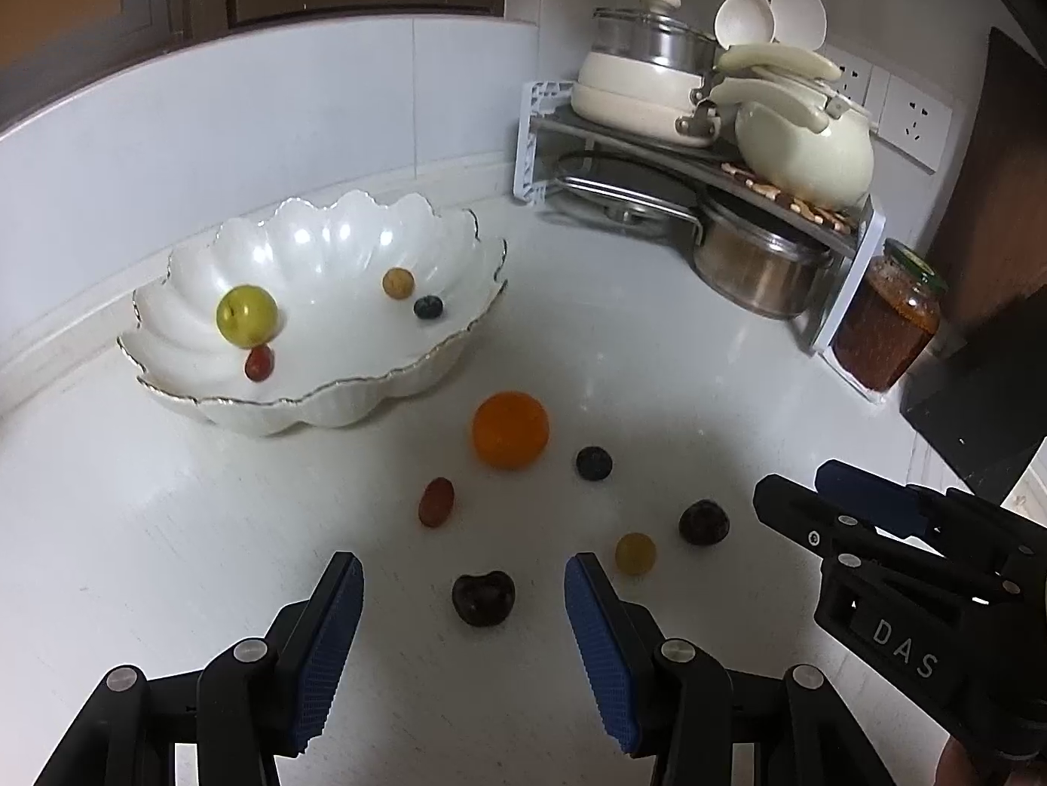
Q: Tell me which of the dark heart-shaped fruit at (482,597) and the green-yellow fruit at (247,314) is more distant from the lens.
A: the green-yellow fruit
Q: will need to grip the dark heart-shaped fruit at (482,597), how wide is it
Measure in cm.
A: about 2.9 centimetres
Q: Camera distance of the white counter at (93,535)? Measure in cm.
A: about 23.0 centimetres
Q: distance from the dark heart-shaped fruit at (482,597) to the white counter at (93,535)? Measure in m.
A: about 0.255 metres
